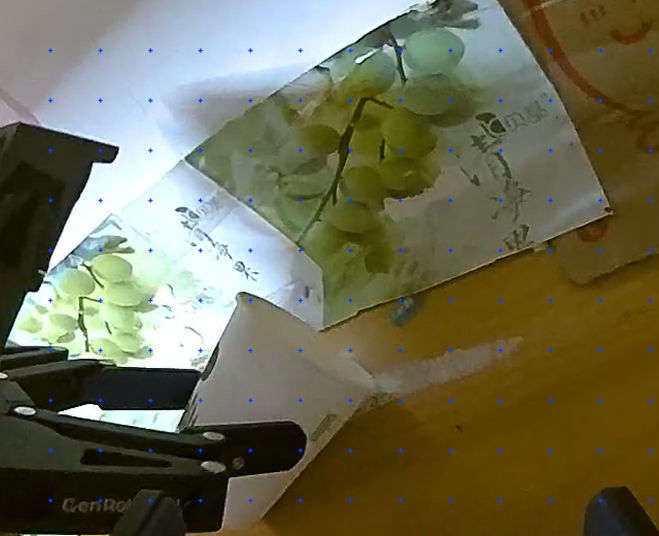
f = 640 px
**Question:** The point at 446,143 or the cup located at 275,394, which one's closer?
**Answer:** the cup located at 275,394

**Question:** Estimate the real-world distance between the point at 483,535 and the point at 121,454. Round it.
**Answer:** roughly 13 cm

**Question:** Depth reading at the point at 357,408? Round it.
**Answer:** roughly 25 cm

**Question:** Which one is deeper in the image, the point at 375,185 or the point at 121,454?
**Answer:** the point at 375,185

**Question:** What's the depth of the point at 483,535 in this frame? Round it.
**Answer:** roughly 20 cm

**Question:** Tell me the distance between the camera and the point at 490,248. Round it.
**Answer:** roughly 28 cm

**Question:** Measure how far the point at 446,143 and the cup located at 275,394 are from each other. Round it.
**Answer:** roughly 14 cm

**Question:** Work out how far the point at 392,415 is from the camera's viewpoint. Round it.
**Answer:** roughly 26 cm

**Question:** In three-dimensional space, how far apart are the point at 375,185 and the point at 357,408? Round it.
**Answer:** roughly 12 cm

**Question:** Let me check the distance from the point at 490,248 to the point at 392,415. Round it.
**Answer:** roughly 9 cm

